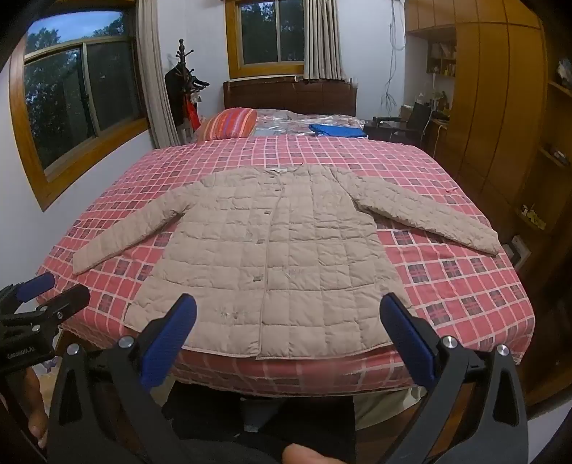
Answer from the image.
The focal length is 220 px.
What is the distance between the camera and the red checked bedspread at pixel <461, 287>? 31.7 centimetres
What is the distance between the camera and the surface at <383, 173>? 66.6 centimetres
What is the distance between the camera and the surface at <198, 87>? 222.4 centimetres
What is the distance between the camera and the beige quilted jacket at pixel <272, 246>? 40.6 centimetres
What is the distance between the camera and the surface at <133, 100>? 168.6 centimetres
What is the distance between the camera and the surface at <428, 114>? 181.9 centimetres
